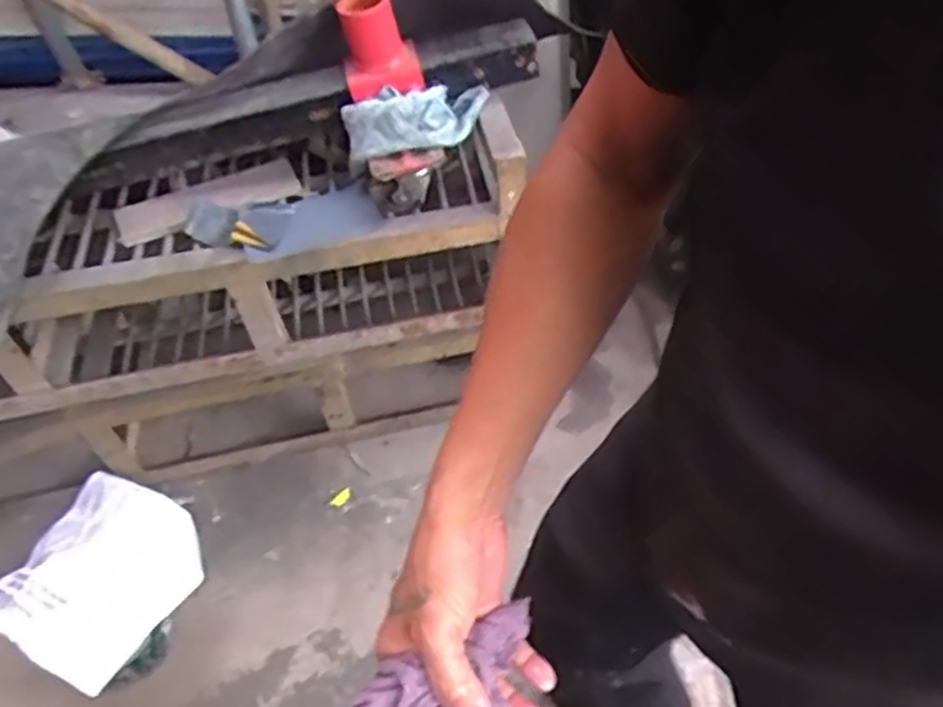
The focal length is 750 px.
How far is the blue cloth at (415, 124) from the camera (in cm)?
120.3
